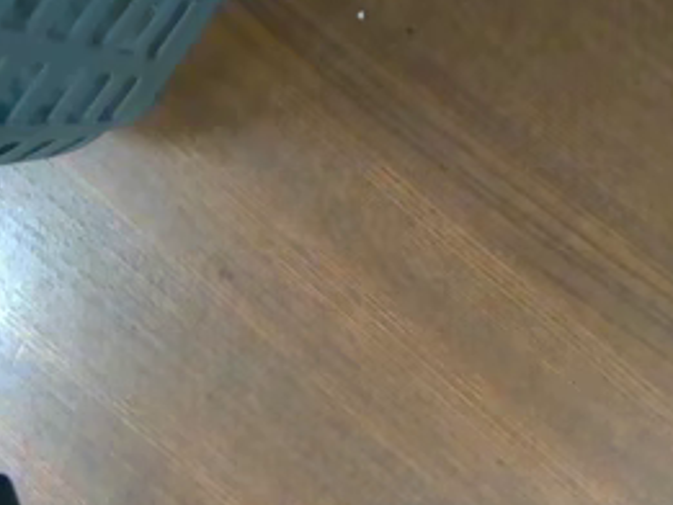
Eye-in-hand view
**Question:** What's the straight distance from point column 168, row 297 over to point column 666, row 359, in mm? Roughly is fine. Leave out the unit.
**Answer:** 220

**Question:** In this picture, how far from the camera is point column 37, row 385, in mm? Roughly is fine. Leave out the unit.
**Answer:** 414

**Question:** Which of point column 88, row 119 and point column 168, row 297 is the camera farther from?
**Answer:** point column 168, row 297

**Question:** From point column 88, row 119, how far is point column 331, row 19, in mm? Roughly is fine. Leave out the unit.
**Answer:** 110

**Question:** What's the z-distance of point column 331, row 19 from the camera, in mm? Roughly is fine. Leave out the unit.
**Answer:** 362

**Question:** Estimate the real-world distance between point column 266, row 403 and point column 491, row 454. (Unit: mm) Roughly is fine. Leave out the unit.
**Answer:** 102

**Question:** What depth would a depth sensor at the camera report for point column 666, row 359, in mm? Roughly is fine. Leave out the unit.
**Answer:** 333

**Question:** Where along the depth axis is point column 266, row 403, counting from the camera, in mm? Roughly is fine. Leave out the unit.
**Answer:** 383

